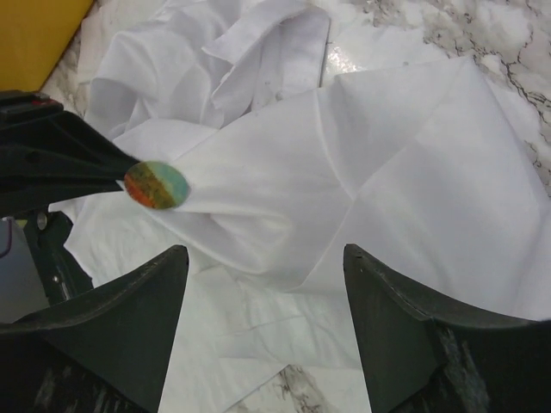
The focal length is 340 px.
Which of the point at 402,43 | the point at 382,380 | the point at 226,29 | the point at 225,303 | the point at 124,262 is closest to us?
the point at 382,380

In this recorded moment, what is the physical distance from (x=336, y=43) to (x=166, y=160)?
0.18 metres

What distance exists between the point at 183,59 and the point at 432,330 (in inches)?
11.66

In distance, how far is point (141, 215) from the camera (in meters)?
0.43

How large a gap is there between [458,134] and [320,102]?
0.327 ft

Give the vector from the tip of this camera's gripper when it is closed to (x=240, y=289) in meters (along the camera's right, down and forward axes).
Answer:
(-0.032, 0.064, 0.200)

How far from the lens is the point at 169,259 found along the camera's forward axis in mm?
124

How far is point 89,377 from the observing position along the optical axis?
0.07m

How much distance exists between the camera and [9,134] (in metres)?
0.21

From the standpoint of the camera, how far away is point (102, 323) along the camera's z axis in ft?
0.25

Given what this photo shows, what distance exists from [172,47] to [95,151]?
11.4 centimetres

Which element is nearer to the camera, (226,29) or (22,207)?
(22,207)

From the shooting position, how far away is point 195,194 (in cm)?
25.1

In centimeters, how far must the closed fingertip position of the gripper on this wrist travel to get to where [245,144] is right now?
12.4

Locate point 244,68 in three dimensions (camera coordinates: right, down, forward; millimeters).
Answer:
(-30, -122, 295)

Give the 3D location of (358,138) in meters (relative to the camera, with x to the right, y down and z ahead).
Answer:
(0.064, -0.055, 0.267)

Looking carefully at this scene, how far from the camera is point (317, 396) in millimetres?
309

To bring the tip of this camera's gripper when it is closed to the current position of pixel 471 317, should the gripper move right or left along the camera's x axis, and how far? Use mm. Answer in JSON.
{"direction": "right", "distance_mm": 46}

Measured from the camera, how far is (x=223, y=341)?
36.1 centimetres

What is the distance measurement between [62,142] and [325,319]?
25.1 centimetres

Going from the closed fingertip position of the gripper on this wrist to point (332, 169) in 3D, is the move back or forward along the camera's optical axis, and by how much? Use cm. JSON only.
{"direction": "forward", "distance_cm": 9.2}

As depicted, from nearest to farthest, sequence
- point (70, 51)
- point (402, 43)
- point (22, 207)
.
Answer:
point (22, 207), point (402, 43), point (70, 51)

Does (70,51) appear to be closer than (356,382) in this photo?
No

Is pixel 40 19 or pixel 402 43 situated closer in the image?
pixel 402 43

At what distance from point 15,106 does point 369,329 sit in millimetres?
260

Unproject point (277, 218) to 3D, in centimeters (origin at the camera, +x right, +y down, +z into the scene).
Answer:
(0.0, 0.7, 23.8)

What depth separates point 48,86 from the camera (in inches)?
22.17
